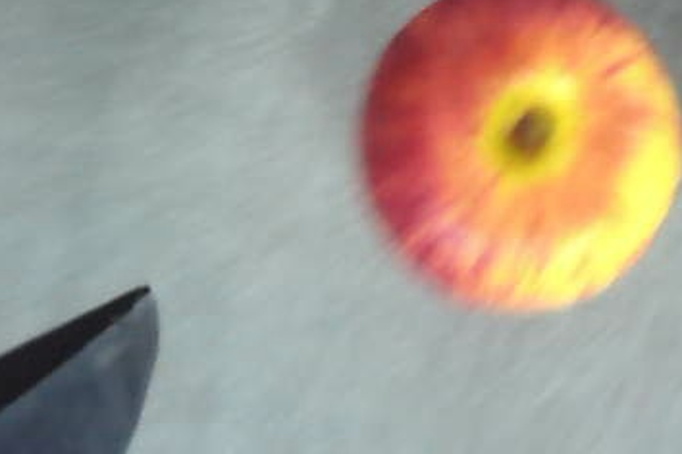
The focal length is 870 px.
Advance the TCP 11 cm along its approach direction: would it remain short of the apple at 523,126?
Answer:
Nope.
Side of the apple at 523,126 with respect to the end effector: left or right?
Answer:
Right.
